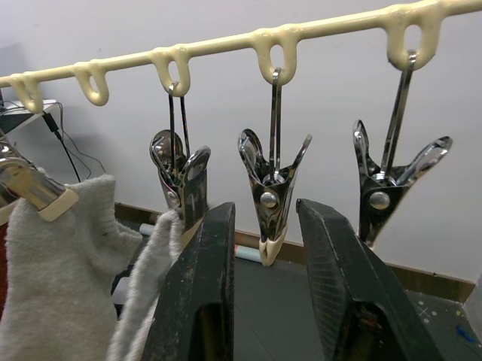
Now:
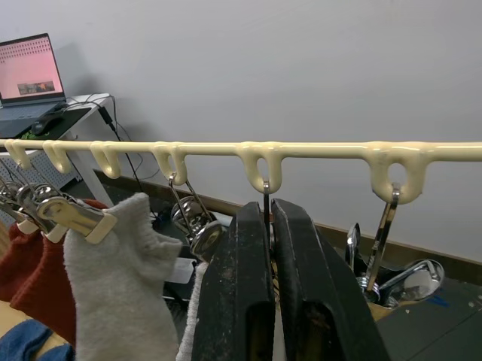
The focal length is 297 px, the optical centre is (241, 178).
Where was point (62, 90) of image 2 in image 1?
[0, 94]
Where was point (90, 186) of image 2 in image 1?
hidden
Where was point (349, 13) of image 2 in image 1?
hidden
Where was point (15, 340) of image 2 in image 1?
out of view
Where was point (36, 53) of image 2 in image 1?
out of view
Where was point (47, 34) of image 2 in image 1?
out of view
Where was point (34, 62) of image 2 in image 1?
out of view
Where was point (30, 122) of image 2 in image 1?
out of view
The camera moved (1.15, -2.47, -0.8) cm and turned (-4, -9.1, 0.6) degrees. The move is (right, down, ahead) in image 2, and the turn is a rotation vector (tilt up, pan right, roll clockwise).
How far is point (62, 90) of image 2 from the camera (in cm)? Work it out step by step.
Same point in image 1: (0, 94)
Lens distortion: small
Without the rotation = (0, 94) rotated by (4, 9.1, -0.6) degrees = (65, 83)
Disparity in y = 83 - 90 = -7 px, too small to triangulate
Depth by eye ≈ 107.3 cm
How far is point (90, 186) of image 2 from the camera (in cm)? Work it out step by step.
Same point in image 1: hidden, so can't triangulate
Depth by eye ≈ 110.9 cm
